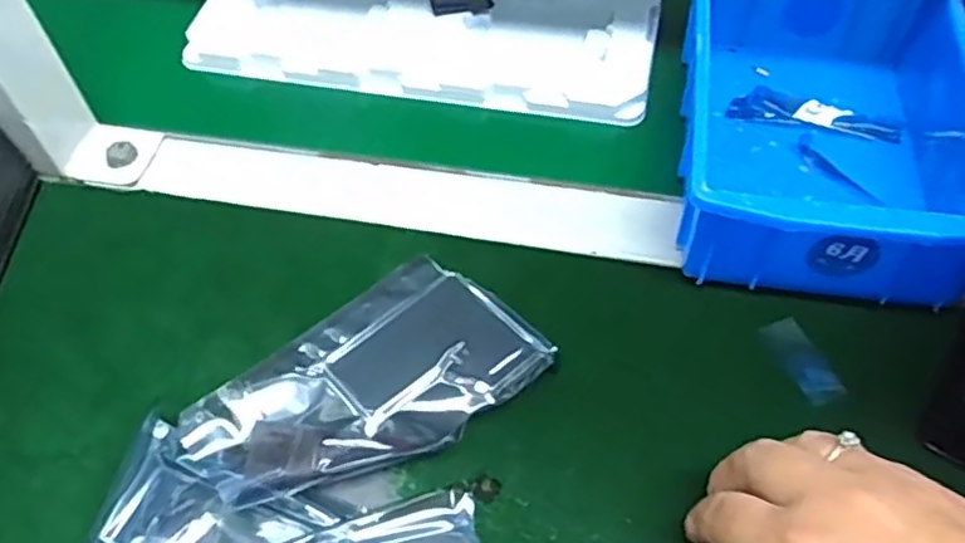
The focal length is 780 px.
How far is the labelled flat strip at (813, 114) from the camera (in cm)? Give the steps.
Edge pixels: (732, 100), (900, 125)
Real size ≈ 9.2 cm
Apparent size = √((900 - 732)² + (125 - 100)²) = 170 px
Depth = focal length × real size / apparent size = 780 × 9.2 / 170 = 42.2 cm
